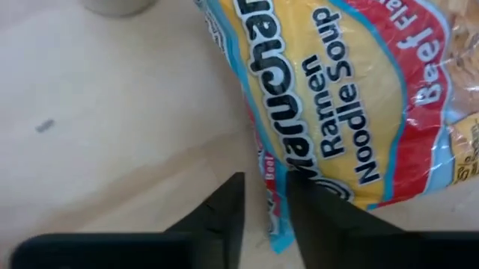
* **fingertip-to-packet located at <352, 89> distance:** 2.1 in
